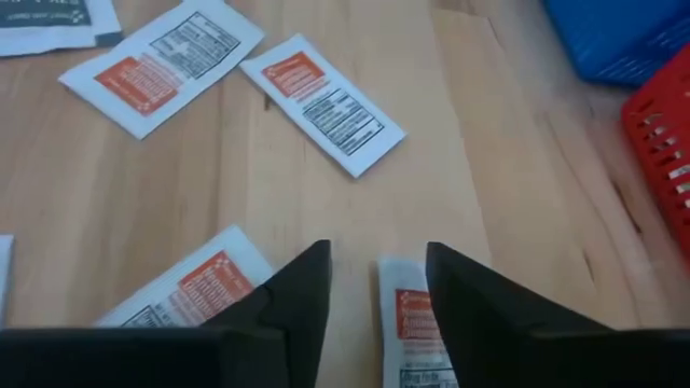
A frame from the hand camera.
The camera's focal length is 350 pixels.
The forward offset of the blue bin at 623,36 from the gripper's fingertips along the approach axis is 0.083 m.
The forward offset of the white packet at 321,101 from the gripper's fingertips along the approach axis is 0.045 m.
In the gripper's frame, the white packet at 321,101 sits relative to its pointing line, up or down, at 0.041 m up.
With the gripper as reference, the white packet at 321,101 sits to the left.
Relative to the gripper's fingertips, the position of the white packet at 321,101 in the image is higher.
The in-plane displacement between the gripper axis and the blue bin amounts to 0.119 m to the right and 0.067 m up.
